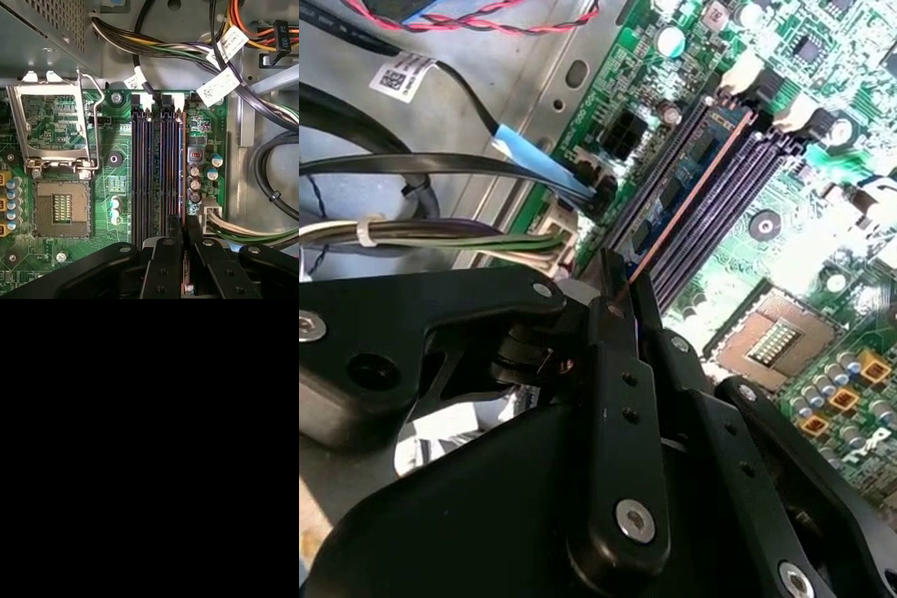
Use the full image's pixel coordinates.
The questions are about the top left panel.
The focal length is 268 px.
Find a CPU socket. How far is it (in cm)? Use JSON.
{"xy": [63, 208], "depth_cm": 19.3}
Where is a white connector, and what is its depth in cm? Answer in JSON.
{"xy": [210, 213], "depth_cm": 17.0}
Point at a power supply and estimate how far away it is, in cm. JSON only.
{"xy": [16, 16], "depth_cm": 8.5}
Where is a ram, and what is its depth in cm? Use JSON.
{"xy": [182, 171], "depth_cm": 18.6}
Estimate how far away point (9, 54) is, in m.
0.13
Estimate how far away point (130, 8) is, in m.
0.20
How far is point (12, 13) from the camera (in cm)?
8.2
